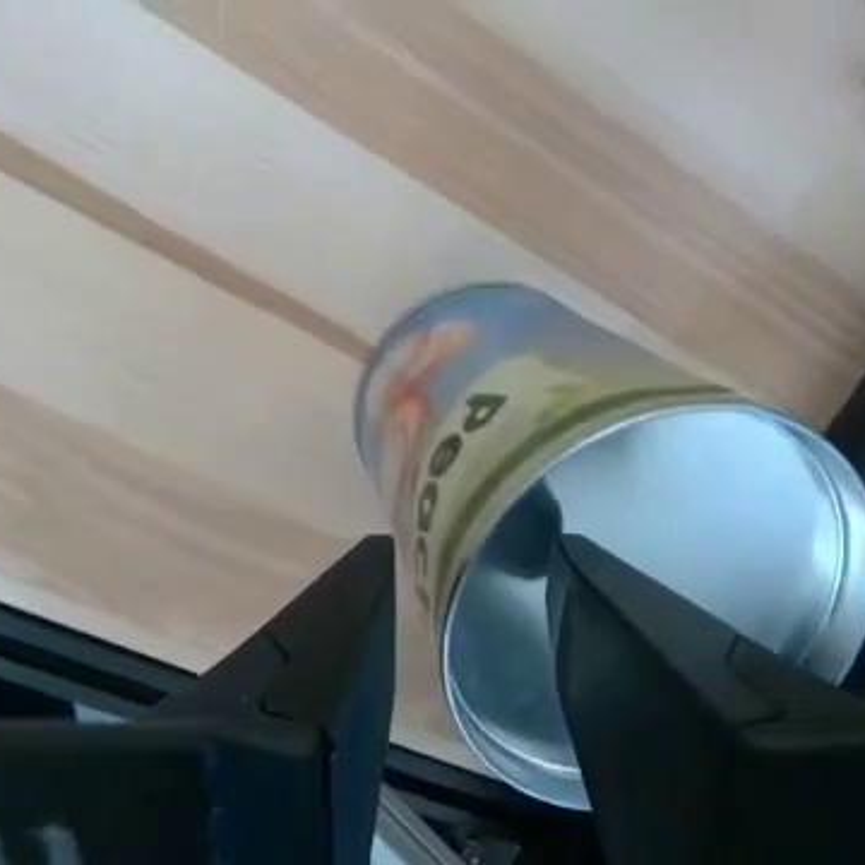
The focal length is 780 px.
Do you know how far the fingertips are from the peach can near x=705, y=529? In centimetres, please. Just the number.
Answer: 3
